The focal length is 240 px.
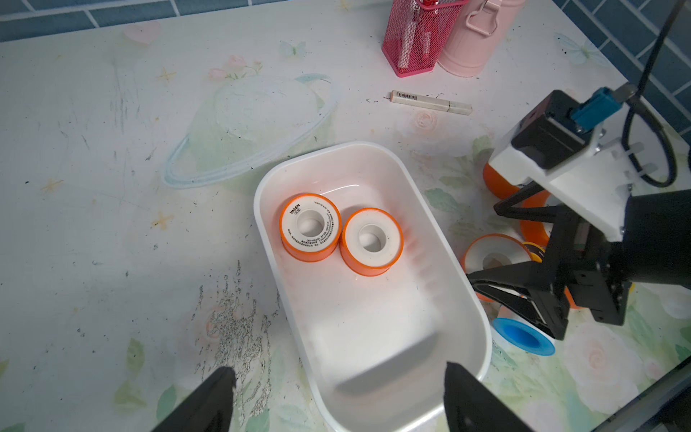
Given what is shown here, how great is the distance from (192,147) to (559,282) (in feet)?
1.320

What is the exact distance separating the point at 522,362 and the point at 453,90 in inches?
14.89

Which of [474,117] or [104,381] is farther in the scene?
[474,117]

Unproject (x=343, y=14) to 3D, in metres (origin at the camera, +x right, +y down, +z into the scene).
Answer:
(0.010, -0.363, 0.436)

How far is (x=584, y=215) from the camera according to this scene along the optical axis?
0.514 ft

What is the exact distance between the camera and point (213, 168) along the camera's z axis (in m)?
0.312

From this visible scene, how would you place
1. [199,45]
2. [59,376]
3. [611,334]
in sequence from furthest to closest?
[199,45], [611,334], [59,376]

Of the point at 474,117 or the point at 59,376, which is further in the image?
the point at 474,117

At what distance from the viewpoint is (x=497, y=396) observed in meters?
0.258

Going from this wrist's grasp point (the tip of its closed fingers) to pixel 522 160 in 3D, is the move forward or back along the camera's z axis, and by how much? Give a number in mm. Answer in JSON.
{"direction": "forward", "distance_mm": 68}

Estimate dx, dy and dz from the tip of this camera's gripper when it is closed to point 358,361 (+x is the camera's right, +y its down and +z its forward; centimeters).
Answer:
(2.2, 7.8, 15.9)

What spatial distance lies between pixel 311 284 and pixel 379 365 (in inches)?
4.21

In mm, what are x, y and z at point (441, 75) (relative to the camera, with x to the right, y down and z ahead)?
(174, -243, 407)

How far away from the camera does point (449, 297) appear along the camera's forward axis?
0.247m

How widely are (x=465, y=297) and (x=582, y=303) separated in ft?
0.259

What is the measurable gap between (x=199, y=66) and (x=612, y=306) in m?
0.521

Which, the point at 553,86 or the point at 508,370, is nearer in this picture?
the point at 508,370

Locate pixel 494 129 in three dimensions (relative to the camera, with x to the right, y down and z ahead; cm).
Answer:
(24.8, -14.9, 38.2)

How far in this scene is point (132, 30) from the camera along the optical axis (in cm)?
37.7

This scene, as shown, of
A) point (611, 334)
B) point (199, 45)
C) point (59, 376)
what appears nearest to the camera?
point (59, 376)

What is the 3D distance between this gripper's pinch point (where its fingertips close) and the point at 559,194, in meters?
0.174

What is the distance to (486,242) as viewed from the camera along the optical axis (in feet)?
0.925

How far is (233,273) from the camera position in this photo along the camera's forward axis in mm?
273

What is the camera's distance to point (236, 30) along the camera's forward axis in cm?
39.7

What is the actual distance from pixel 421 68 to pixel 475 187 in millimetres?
207

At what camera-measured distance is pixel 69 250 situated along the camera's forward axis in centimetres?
26.6

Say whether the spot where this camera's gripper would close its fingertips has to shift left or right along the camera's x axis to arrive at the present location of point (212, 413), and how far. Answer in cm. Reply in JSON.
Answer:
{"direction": "left", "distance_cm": 4.0}
